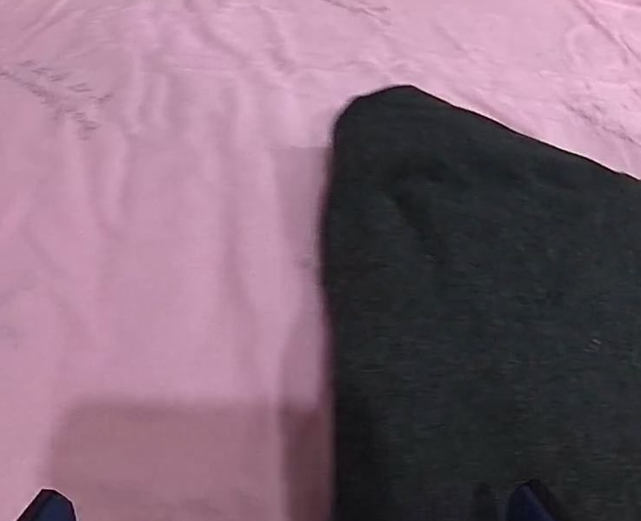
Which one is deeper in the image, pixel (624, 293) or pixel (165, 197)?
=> Pixel (165, 197)
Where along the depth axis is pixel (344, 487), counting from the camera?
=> 13.6 cm
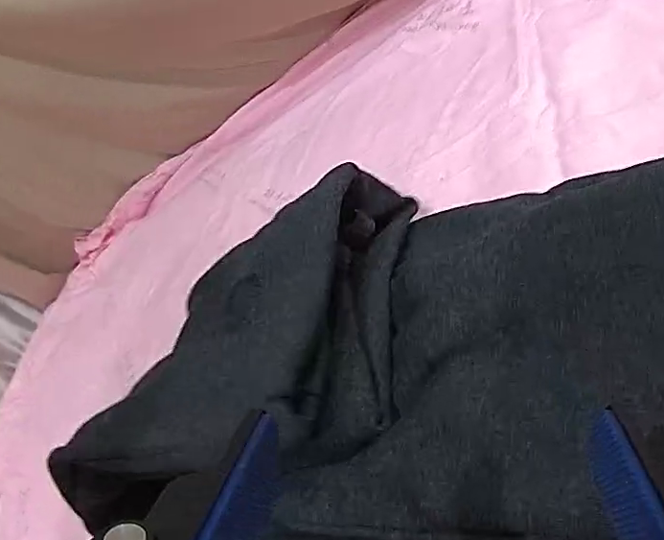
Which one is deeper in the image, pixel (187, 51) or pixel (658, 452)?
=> Pixel (187, 51)
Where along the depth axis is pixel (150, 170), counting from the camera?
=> 63.2 cm
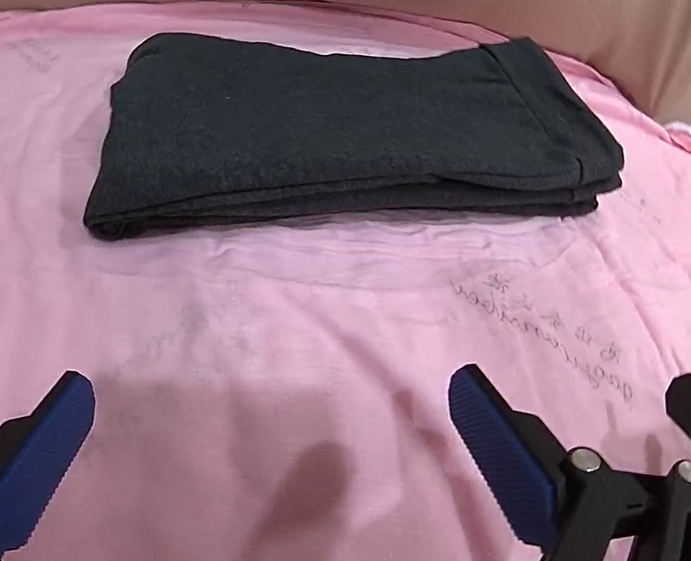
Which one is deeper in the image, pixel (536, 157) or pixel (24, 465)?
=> Pixel (536, 157)
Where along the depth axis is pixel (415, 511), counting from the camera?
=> 12.5 cm
